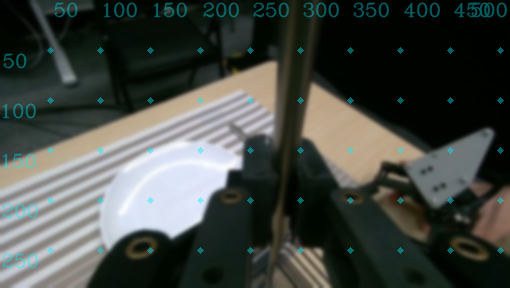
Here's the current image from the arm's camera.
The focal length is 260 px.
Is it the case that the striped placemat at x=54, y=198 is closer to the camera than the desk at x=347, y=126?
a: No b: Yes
b
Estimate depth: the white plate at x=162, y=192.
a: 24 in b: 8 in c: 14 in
c
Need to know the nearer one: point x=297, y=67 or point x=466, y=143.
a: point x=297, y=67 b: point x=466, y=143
a
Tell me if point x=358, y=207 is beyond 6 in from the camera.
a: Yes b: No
b
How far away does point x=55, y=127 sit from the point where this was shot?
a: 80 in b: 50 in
b
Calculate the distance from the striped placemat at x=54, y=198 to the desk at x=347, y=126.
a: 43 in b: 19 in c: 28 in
b
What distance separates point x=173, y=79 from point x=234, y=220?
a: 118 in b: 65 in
b
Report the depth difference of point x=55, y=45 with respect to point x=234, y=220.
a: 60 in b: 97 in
a
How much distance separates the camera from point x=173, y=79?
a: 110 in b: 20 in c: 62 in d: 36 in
c
